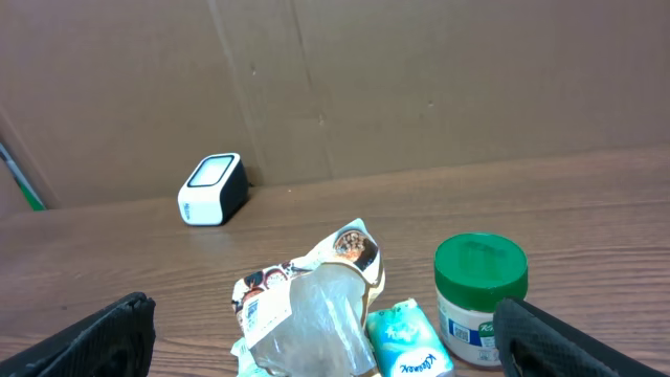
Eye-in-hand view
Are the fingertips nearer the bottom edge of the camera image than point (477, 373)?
no
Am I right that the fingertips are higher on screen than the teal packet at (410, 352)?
yes
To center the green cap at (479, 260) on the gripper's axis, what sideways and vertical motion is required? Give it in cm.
right by 10.9, then down by 8.3
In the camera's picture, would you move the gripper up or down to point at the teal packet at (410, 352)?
down
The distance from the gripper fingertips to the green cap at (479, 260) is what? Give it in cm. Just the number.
19.3
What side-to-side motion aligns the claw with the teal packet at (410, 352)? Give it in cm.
right by 5.9
